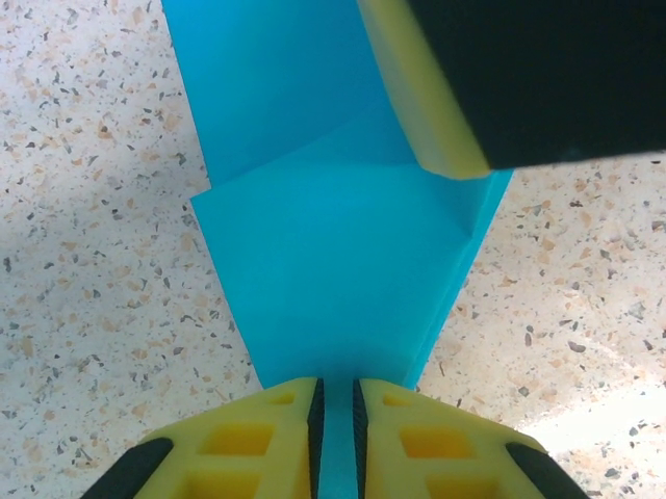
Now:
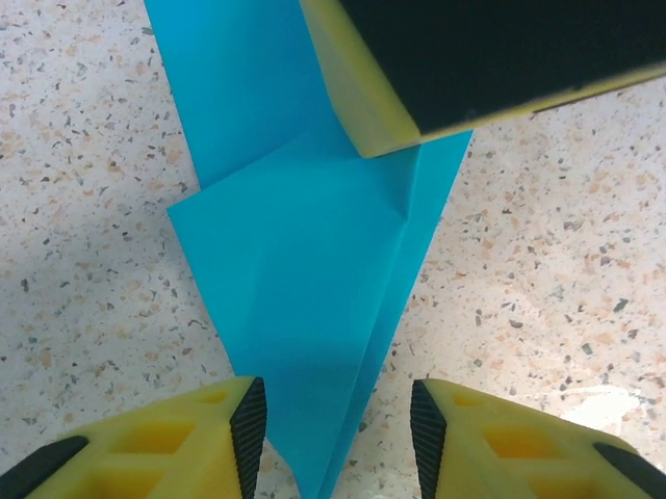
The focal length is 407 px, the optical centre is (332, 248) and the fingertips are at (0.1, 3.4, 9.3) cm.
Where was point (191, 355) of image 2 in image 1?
[182, 355]
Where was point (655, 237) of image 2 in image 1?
out of view
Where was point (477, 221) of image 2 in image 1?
[536, 215]
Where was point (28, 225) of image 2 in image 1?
[12, 196]
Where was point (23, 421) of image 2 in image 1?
[2, 414]
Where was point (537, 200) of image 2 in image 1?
[618, 190]
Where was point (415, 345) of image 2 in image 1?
[447, 364]
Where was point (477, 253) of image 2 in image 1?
[533, 255]
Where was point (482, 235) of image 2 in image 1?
[541, 233]
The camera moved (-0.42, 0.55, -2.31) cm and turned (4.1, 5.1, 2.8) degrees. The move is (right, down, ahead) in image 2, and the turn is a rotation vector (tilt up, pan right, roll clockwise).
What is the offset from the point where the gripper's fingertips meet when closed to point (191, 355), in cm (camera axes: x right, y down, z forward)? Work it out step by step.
In image 1: (182, 355)
Lens distortion: small
Corrected for the turn = (182, 355) rotated by (-4.1, -5.1, -2.8) degrees = (142, 400)
Parallax in x = 142 - 191 = -49 px
Pixels from centre = 142 - 332 = -190 px
Depth = (focal length * move right - pixels from centre * move ahead) / parallax = (407 * (-0.42) - (-190) * (-2.31)) / (-49) = (-170.94 - 438.9) / (-49) = -609.84 / (-49) = 12.4 cm
Right of the camera = (x - centre x) * depth / focal length = (191 - 332) * 12.4 / 407 = -4.3 cm
Down from the camera = (y - centre y) * depth / focal length = (355 - 248) * 12.4 / 407 = 3.3 cm
From the fingertips = (right, down, depth) - fingertips = (-4.3, 3.3, 12.4) - (0.1, 3.4, 9.3) = (-4.4, -0.1, 3.1) cm
Between the fingers? no
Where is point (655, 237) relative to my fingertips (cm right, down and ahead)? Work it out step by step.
In image 1: out of view, so can't triangulate
Depth: about 13.1 cm
Right of the camera = (x - centre x) * depth / focal length = (655 - 332) * 13.1 / 407 = 10.4 cm
Down from the camera = (y - centre y) * depth / focal length = (237 - 248) * 13.1 / 407 = -0.4 cm
From the fingertips = (right, down, depth) - fingertips = (10.4, -0.4, 13.1) - (0.1, 3.4, 9.3) = (10.3, -3.8, 3.8) cm
Between the fingers? no
